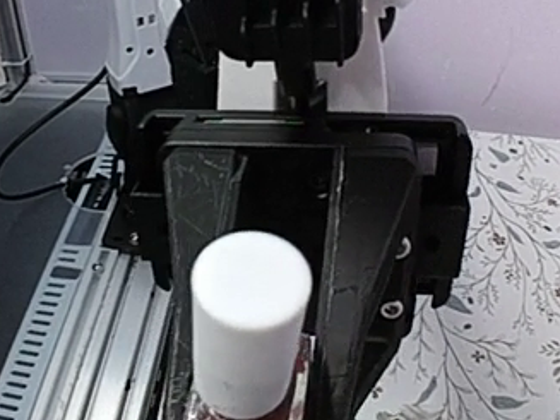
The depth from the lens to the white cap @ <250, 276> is 7.5 cm.
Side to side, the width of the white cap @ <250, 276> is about 1.5 cm.
